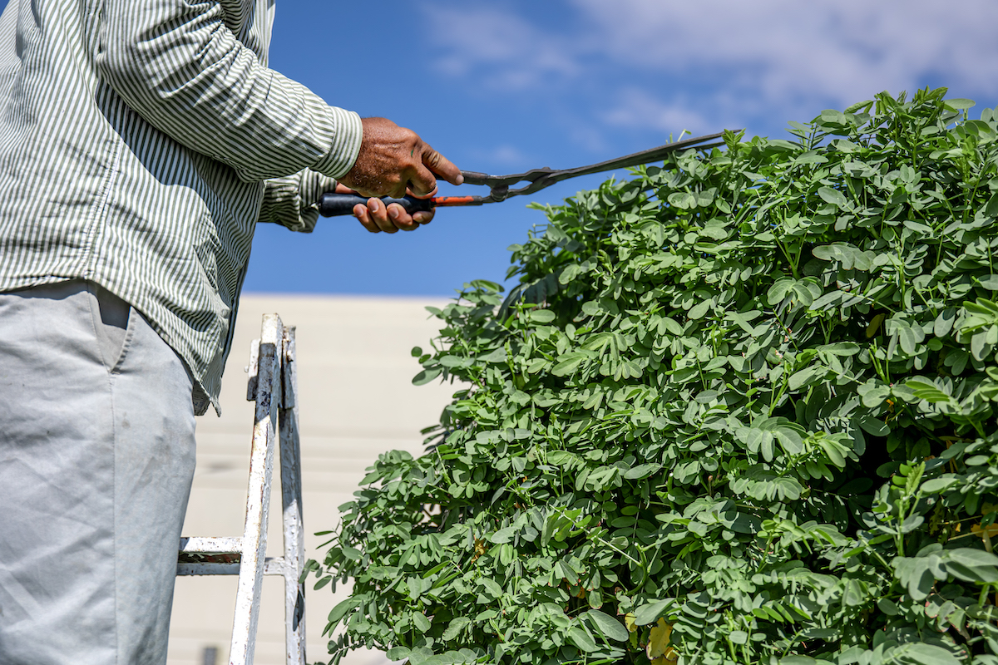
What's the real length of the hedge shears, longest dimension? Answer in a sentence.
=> Based on the photo, the length of the hedge shears is estimated at 0.54 meters.
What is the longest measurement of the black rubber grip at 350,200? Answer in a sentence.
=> The longest side of the black rubber grip at 350,200 is approximately 0.16 meters.
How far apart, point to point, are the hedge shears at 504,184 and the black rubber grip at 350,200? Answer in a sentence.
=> The 3D distance between the hedge shears at 504,184 and the black rubber grip at 350,200 comes to 0.21 meters.
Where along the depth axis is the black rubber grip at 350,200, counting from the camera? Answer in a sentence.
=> The black rubber grip at 350,200 sits 1.33 meters from the camera.
